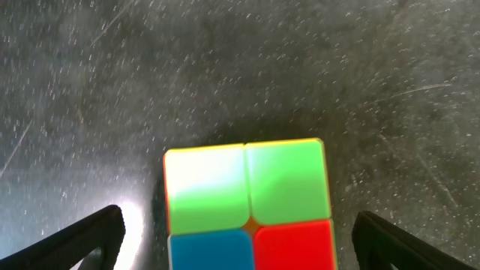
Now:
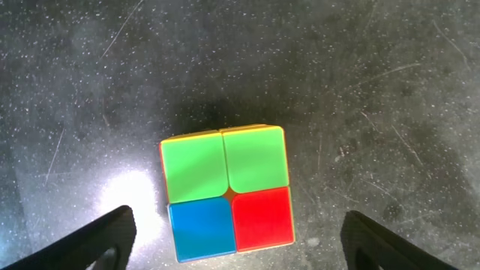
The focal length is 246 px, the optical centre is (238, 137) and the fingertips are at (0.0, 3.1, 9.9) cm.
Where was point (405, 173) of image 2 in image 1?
[435, 216]
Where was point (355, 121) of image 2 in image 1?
[372, 144]
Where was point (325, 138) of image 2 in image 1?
[333, 161]
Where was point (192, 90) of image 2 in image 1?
[181, 91]
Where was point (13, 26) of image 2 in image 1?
[3, 10]
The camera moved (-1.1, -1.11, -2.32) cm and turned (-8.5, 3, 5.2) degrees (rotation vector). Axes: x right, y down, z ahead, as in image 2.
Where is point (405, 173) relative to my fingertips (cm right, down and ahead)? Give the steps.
Match in image 1: (435, 216)
Lens distortion: small
With the camera's turn undone = (435, 216) rotated by (8.5, -3, -5.2) degrees = (414, 159)
Shift in y = 159 - 173 = -14 px
Pixels from centre = 159 - 137 = 22 px
Depth = (focal length * move down - pixels from centre * move ahead) / shift = (246 * (-1.11) - 22 * (-2.32)) / (-14) = (-273.06 - (-51.04)) / (-14) = -222.02 / (-14) = 15.9 cm
Right of the camera = (x - centre x) * depth / focal length = (405 - 238) * 15.9 / 246 = 10.8 cm
Down from the camera = (y - centre y) * depth / focal length = (173 - 137) * 15.9 / 246 = 2.3 cm
Offset = (right, down, depth) - fingertips = (10.8, 2.3, 15.9) - (0.0, 3.1, 9.9) = (10.8, -0.8, 6.0) cm
Between the fingers? no
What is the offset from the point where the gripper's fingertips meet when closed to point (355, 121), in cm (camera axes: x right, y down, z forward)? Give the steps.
Match in image 1: (372, 144)
Lens distortion: small
With the camera's turn undone = (372, 144) rotated by (8.5, -3, -5.2) degrees = (355, 96)
Shift in y = 96 - 121 = -25 px
Pixels from centre = 96 - 137 = -41 px
Depth = (focal length * move down - pixels from centre * move ahead) / shift = (246 * (-1.11) - (-41) * (-2.32)) / (-25) = (-273.06 - 95.12) / (-25) = -368.18 / (-25) = 14.7 cm
Right of the camera = (x - centre x) * depth / focal length = (355 - 238) * 14.7 / 246 = 7.0 cm
Down from the camera = (y - centre y) * depth / focal length = (121 - 137) * 14.7 / 246 = -1.0 cm
Offset = (right, down, depth) - fingertips = (7.0, -1.0, 14.7) - (0.0, 3.1, 9.9) = (7.0, -4.1, 4.8) cm
Between the fingers? no
